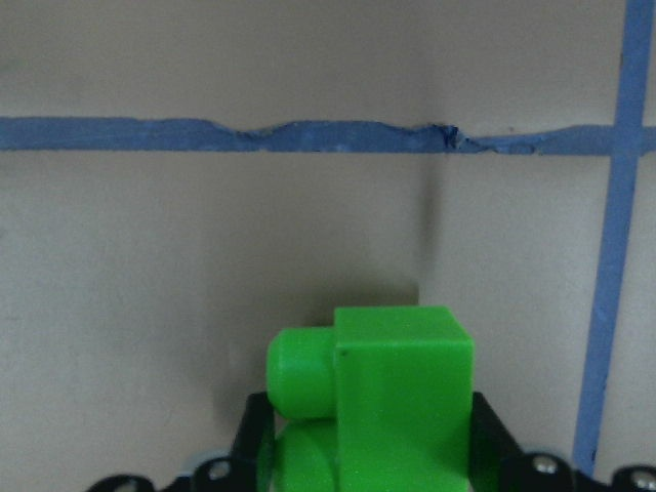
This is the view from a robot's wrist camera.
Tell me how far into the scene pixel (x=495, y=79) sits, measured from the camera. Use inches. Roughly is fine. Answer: 6 inches
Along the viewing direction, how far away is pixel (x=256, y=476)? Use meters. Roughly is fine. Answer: 0.12 meters
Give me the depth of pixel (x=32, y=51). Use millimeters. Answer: 143 millimeters
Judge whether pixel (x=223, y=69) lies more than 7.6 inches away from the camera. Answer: no
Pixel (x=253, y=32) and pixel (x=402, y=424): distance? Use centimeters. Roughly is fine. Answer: 12 centimeters
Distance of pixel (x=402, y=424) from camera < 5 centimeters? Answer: no
